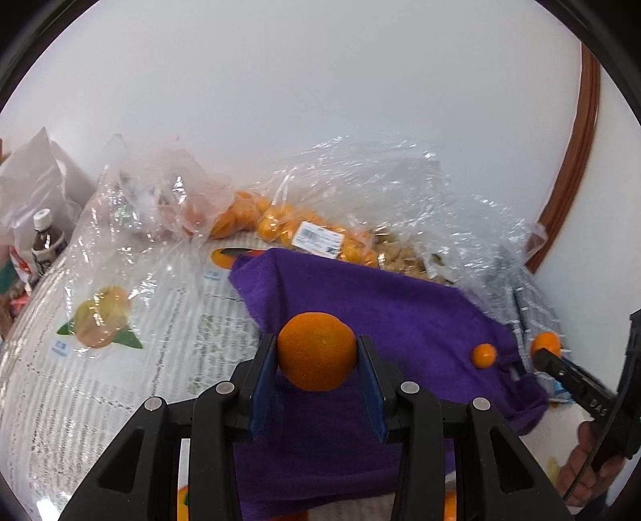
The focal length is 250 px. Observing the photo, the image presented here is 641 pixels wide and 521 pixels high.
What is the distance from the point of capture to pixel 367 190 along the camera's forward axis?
0.34 meters

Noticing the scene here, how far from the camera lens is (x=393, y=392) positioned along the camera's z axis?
76 mm

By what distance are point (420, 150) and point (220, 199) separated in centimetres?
25.1

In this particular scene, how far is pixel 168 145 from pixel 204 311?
0.961 feet

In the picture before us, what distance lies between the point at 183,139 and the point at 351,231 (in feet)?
0.98

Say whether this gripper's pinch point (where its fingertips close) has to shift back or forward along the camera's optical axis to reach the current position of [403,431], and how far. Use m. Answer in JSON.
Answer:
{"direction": "back", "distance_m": 0.066}

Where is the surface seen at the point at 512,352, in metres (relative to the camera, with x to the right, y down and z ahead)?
(0.267, 0.101, 0.247)

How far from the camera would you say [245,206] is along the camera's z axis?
312 mm

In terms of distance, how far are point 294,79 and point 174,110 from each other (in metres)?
0.19

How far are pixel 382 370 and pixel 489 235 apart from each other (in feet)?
1.11

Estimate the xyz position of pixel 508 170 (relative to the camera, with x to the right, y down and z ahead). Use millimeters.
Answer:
(435, -245, 392)

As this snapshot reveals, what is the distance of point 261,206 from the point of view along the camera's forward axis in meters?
0.31

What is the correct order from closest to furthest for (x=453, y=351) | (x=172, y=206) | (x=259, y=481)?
(x=259, y=481) < (x=172, y=206) < (x=453, y=351)

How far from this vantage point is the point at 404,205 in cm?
35.3

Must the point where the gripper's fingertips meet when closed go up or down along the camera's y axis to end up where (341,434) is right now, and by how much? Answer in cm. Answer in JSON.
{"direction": "down", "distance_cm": 7.5}

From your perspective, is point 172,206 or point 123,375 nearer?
point 123,375

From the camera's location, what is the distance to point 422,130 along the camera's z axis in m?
0.34

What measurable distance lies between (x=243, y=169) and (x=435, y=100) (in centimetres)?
34.6

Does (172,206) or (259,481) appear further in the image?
(172,206)

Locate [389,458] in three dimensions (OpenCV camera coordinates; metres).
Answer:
(0.053, 0.132, 0.140)

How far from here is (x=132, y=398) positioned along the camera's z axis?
0.12 metres

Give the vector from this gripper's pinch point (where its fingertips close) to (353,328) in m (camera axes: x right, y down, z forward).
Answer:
(0.036, 0.015, 0.107)

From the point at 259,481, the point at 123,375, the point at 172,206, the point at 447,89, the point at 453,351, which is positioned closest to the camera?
the point at 259,481

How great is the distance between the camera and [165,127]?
0.905 ft

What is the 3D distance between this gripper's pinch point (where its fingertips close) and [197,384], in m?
0.10

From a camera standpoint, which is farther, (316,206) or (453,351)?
(316,206)

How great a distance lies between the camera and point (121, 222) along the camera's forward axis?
0.17m
